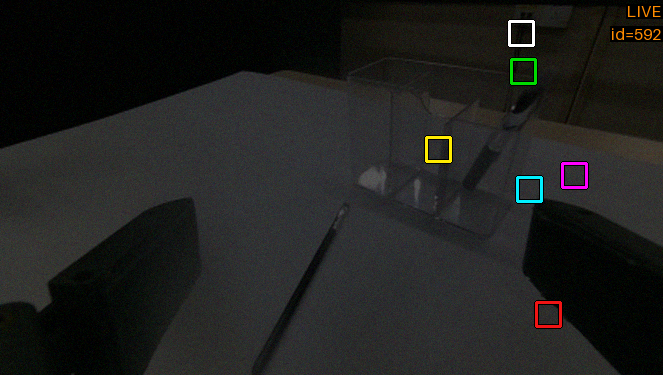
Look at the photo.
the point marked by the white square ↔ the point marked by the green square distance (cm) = 13.9
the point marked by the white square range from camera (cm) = 123.9
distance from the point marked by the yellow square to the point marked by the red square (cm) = 11.8
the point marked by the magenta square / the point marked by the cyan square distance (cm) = 5.1
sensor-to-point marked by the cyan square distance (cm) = 28.8
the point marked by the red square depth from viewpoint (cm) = 19.2
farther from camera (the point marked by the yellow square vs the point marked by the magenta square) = point marked by the magenta square
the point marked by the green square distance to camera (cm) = 130.1
